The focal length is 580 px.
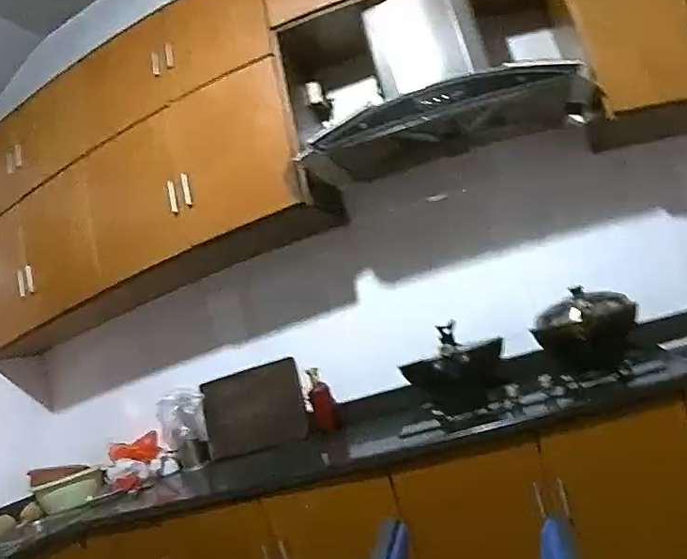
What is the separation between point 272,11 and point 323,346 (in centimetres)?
118.8

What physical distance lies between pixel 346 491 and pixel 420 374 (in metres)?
0.393

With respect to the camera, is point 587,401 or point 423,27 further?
point 423,27

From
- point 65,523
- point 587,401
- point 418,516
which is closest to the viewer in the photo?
point 587,401

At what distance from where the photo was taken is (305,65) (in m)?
2.057

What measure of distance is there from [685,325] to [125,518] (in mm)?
1923

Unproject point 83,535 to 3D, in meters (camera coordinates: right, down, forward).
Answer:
(-0.924, 0.790, 1.678)

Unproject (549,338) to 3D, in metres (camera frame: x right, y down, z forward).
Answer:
(0.571, 0.158, 1.530)

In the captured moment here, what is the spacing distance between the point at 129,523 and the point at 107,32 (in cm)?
184.6

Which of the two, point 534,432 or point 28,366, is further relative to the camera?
point 28,366

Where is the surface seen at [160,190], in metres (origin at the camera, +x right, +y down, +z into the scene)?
(-0.627, -0.316, 1.881)

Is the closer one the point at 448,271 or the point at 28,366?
the point at 448,271

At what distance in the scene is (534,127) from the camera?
1.842m

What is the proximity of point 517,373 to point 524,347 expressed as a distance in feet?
0.306

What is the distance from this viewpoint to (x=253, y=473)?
1620 mm

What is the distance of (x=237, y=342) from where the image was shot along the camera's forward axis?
7.118ft

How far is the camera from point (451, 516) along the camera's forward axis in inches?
51.61

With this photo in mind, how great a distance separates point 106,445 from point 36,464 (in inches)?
14.52

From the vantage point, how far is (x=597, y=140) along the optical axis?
174.2 cm

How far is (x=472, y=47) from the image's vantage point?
1665 mm

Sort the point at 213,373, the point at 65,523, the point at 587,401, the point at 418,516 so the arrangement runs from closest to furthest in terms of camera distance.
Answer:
the point at 587,401
the point at 418,516
the point at 65,523
the point at 213,373

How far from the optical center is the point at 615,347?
4.784 ft

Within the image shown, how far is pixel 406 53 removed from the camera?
1.721 m
